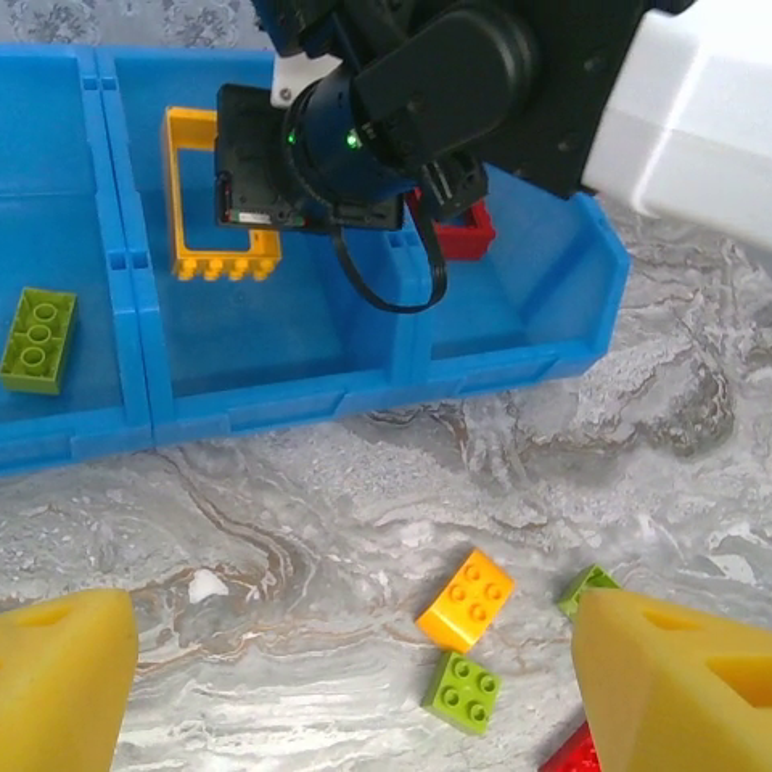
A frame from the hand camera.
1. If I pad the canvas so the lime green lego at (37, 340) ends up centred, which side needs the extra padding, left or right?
left
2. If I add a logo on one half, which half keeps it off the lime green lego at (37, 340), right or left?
right
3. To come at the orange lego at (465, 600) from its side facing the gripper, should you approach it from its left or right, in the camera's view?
left
